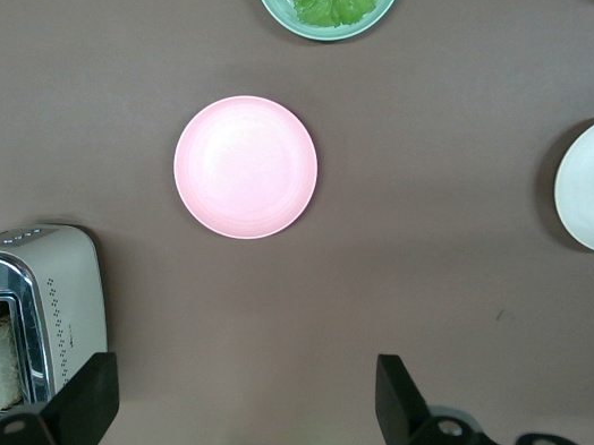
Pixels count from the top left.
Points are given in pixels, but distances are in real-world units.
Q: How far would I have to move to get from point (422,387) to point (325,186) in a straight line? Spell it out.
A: thirty-five centimetres
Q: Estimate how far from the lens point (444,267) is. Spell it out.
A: sixty-five centimetres
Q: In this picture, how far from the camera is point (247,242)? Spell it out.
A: sixty-four centimetres
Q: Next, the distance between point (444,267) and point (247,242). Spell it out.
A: twenty-nine centimetres
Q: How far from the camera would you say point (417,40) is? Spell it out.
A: fifty-nine centimetres
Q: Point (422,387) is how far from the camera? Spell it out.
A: sixty-nine centimetres
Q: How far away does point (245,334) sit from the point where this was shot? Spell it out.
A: sixty-six centimetres
